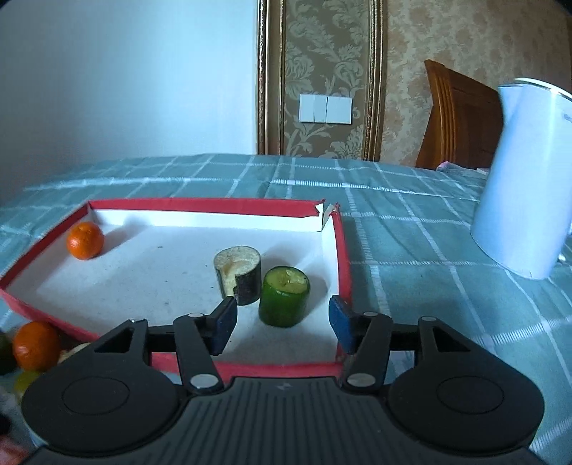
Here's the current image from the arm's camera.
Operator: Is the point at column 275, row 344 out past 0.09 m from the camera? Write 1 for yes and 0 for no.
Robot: 1
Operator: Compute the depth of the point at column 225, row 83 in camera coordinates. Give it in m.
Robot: 0.75 m.
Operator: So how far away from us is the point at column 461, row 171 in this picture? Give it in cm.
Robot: 81 cm.
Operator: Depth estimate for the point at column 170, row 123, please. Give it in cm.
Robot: 78 cm.
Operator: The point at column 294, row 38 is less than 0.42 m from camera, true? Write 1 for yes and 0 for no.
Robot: 0
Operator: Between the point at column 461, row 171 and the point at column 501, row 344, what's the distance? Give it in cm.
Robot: 88 cm.
